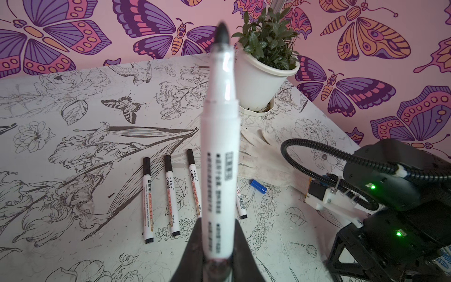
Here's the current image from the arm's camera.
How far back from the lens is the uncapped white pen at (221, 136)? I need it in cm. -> 4.8 cm.
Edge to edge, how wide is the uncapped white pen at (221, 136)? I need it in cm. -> 1.3 cm.
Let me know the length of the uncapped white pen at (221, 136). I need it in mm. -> 81 mm.
